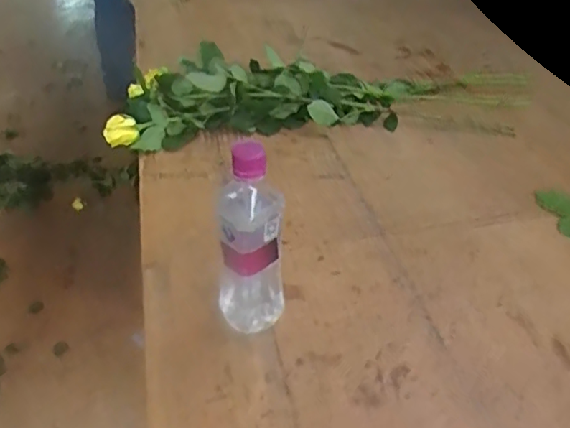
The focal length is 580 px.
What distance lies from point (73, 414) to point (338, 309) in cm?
108.2

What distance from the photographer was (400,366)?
1.830ft

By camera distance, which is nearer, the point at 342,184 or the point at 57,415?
the point at 342,184

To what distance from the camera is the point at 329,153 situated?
2.815 ft

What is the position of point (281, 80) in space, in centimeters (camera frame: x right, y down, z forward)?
(-0.6, -20.8, 89.6)

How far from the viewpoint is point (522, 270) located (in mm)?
662

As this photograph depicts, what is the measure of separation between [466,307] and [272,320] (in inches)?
8.27

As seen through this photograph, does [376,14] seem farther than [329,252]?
Yes

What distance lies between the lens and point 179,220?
724mm

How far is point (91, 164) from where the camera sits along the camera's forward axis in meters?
2.158

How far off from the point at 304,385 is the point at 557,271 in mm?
332

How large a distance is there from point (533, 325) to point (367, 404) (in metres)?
0.206

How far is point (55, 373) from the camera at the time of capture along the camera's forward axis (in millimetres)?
1546

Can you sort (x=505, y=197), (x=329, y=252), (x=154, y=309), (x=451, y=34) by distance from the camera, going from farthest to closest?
1. (x=451, y=34)
2. (x=505, y=197)
3. (x=329, y=252)
4. (x=154, y=309)

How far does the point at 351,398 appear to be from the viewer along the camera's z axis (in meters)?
0.529

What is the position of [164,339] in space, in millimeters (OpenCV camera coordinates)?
(-120, 125, 575)

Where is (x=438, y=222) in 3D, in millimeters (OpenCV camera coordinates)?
(194, 11, 727)

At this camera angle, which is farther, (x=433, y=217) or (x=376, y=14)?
(x=376, y=14)

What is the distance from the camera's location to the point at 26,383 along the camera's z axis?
5.133 ft

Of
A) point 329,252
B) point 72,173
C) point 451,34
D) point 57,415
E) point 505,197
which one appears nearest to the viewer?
point 329,252

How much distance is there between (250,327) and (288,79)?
0.449 meters

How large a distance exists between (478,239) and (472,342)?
0.163 metres

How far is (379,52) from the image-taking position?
1.133 metres
